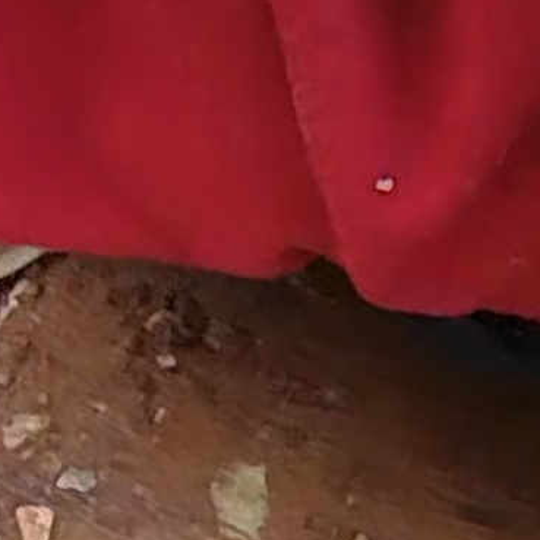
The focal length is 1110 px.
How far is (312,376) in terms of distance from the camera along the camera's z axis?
1.990 feet

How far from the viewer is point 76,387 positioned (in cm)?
58.4

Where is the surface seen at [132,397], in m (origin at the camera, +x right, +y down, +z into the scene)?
(-0.073, 0.068, 0.586)

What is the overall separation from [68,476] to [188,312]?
0.361 ft

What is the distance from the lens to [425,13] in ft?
0.665

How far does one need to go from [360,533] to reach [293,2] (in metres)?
0.413

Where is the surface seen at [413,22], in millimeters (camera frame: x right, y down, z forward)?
(25, -44, 204)

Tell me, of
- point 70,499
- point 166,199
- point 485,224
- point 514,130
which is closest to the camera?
point 514,130

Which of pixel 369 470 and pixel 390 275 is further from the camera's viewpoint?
pixel 369 470

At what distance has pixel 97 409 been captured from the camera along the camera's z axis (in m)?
0.582

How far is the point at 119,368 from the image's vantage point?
1.937 ft

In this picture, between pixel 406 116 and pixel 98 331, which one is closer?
pixel 406 116

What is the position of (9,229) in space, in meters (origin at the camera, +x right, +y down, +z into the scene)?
(-0.063, -0.010, 0.268)

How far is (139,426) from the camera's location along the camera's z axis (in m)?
0.581

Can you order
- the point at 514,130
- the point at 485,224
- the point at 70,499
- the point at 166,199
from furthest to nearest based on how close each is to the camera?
1. the point at 70,499
2. the point at 166,199
3. the point at 485,224
4. the point at 514,130

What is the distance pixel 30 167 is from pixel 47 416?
340 mm

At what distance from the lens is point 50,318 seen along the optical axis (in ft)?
1.959

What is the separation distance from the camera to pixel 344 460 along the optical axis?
592mm

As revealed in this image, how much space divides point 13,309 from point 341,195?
15.36 inches

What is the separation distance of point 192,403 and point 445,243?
0.358 meters

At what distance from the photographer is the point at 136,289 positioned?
0.603 metres

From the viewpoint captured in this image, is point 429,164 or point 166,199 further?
point 166,199

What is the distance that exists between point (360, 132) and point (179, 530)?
38.4 centimetres
